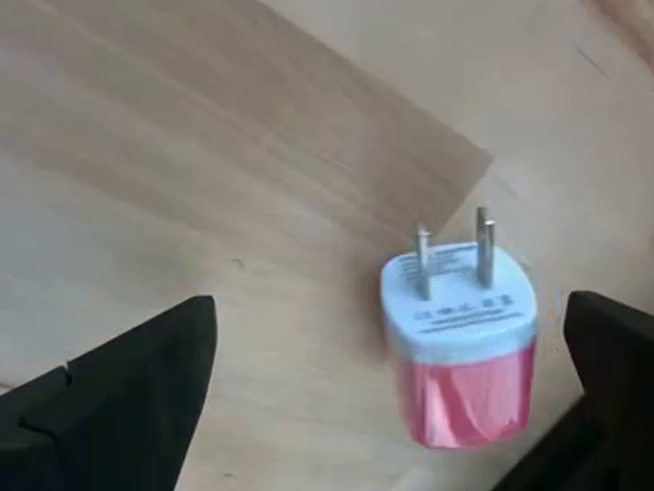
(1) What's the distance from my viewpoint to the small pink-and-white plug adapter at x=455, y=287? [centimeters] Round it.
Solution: Its depth is about 11cm.
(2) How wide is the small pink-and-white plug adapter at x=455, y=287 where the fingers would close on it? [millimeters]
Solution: It measures about 30mm.
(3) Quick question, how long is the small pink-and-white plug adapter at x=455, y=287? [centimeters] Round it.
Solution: I'd say 4cm.
